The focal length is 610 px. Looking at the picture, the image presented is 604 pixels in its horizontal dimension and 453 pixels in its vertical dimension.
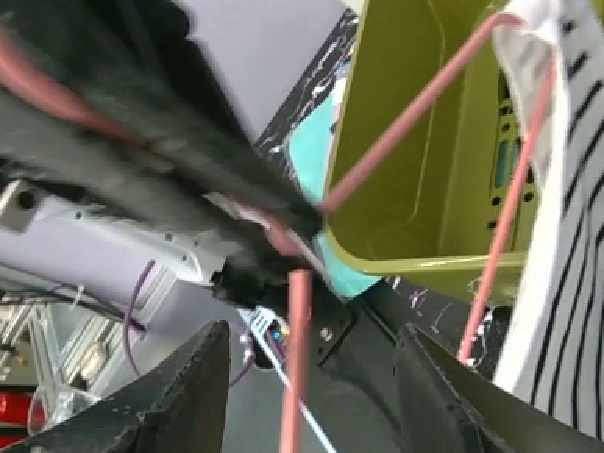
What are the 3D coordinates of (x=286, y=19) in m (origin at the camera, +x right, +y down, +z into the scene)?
(-0.022, -0.293, 0.879)

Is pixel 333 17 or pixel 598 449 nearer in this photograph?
pixel 598 449

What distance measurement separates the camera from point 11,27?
10.6cm

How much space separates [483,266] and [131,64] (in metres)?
0.31

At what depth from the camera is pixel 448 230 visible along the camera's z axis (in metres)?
0.58

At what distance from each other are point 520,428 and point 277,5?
85.5 cm

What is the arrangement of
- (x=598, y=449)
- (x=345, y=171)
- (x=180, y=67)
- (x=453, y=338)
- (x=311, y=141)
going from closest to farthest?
1. (x=598, y=449)
2. (x=180, y=67)
3. (x=345, y=171)
4. (x=453, y=338)
5. (x=311, y=141)

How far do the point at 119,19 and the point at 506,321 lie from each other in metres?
0.47

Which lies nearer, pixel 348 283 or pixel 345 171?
pixel 345 171

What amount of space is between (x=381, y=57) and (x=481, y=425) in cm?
52.3

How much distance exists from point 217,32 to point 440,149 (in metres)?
0.39

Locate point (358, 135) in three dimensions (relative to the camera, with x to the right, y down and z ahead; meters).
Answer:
(0.049, -0.079, 0.536)

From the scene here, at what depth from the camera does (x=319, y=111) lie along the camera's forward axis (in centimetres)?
84.7

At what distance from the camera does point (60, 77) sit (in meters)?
0.10

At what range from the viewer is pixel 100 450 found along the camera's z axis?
0.232ft

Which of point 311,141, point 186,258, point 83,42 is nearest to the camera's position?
point 83,42

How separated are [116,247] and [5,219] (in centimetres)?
79.7

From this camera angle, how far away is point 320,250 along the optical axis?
28.86 inches

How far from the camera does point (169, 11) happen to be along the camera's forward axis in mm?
157

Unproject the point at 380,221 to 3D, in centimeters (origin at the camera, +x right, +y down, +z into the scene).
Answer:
(6.9, -0.5, 53.6)

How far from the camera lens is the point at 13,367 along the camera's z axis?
1.42 m

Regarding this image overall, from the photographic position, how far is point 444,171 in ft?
1.98

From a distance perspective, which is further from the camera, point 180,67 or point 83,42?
point 180,67
